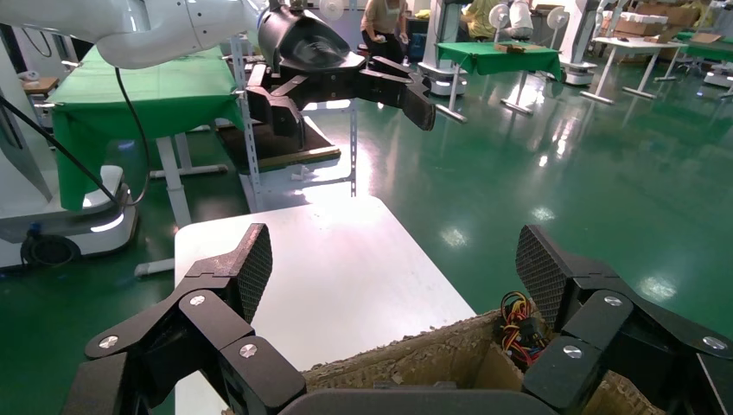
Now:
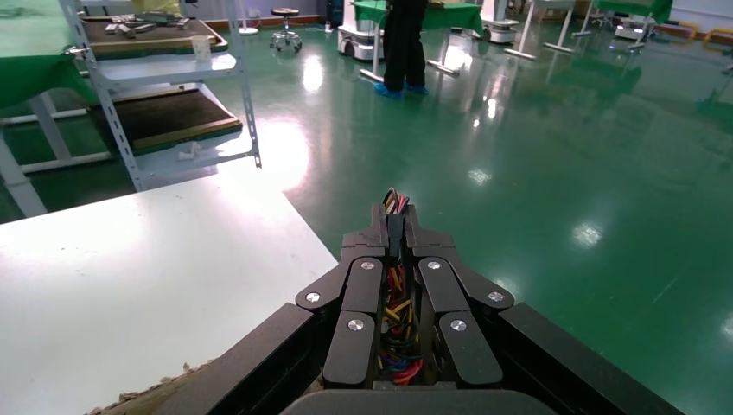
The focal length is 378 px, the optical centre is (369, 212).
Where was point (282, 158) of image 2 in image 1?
[362, 182]
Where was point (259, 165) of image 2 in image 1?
[354, 190]
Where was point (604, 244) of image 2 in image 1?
[678, 298]
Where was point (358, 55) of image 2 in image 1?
[434, 91]
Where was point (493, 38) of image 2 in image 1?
[569, 80]
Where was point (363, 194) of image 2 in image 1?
[437, 223]
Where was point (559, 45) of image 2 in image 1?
[640, 90]
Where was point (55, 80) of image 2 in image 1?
[221, 113]
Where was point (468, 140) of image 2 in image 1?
[534, 178]
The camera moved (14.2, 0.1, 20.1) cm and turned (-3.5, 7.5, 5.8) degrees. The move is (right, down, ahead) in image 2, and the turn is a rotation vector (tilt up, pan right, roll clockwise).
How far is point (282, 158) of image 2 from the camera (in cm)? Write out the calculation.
In image 1: (362, 182)
Lens distortion: small
With the camera's turn undone = (362, 182) rotated by (3.5, -7.5, -5.8) degrees = (308, 162)
Shift in x = 308 - 282 = 26 px
Pixels from centre = 308 - 369 = -61 px
Depth = (focal length × move right - pixels from centre × move ahead) / shift = (378 × 14.2 - (-61) × 20.1) / 26 = (5367.6 - (-1226.1)) / 26 = 6593.7 / 26 = 253.6 cm
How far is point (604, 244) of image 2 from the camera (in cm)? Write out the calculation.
In image 1: (678, 298)
Lens distortion: small
With the camera's turn undone = (678, 298) rotated by (3.5, -7.5, -5.8) degrees = (606, 241)
Shift in y = 241 - 244 = -3 px, too small to triangulate
Estimated depth ≈ 189.9 cm
